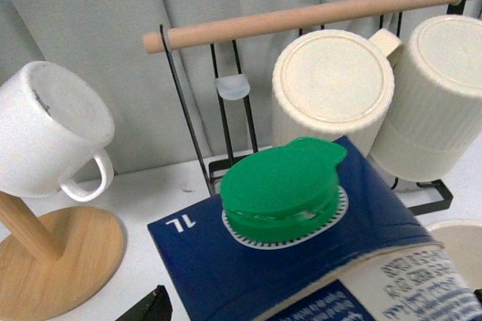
Tool tip up/down in camera frame to the small white mug @ (331, 75): up
the cup @ (50, 125) side-to-side offset from the gripper axis (centimeters; count right as positive): -14.4
wrist-cam vertical offset from the tool axis to the cup @ (50, 125) (centimeters; positive means down): -0.8
the small white mug @ (331, 75) forward distance from tips along the gripper's axis (centimeters): 15.3
